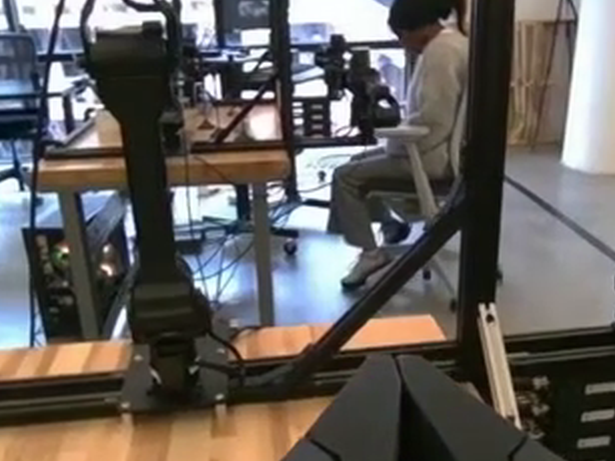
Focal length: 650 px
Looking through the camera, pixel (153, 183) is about sixty-eight centimetres away.
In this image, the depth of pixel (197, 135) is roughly two hundred twenty-two centimetres.
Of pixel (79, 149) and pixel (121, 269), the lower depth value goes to pixel (79, 149).
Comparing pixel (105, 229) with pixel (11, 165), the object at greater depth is pixel (11, 165).
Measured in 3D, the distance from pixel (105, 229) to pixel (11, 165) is two hundred forty-six centimetres.
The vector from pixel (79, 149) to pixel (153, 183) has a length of one hundred fifty-six centimetres.
